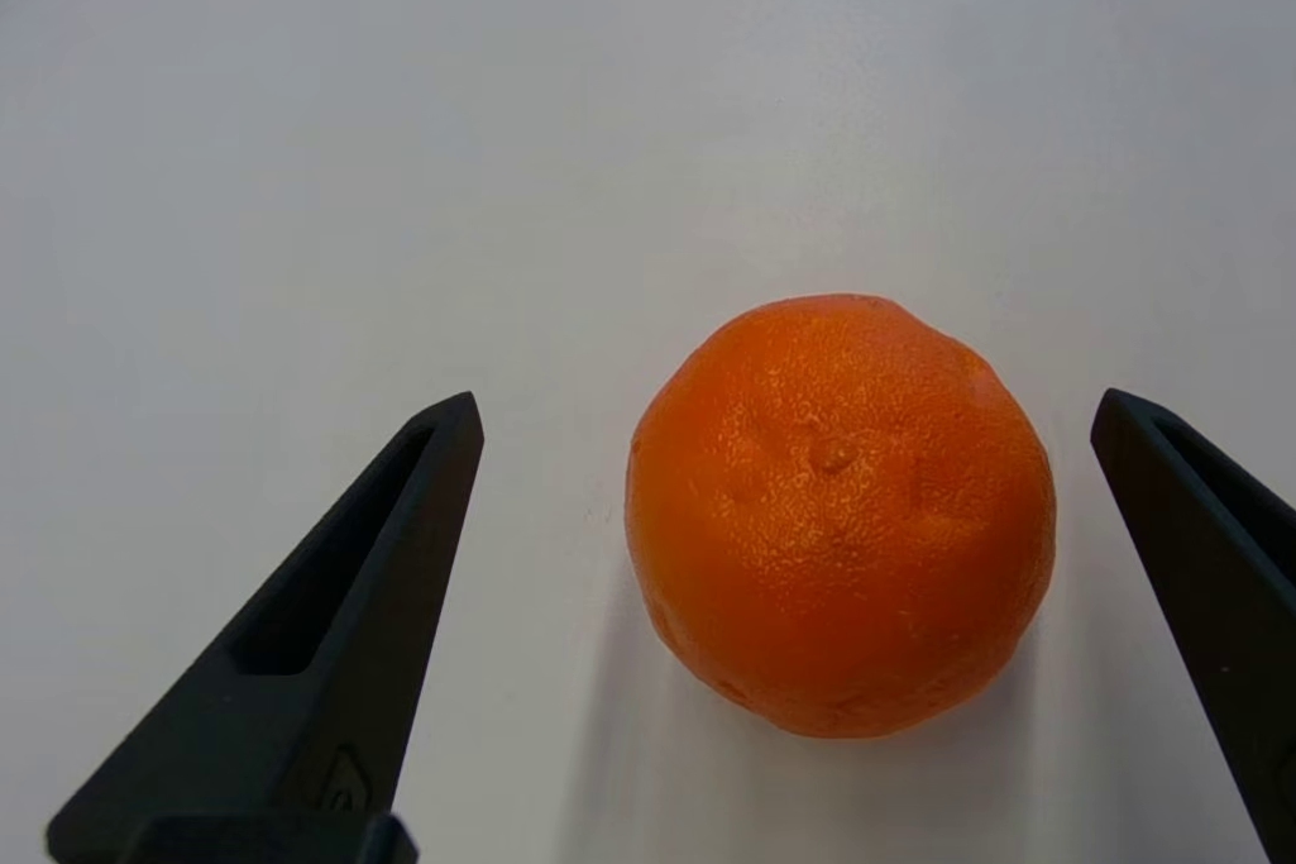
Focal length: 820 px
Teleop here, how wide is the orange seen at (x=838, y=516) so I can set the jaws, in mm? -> Probably around 68 millimetres.
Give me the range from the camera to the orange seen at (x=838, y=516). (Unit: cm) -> It's 11 centimetres away.
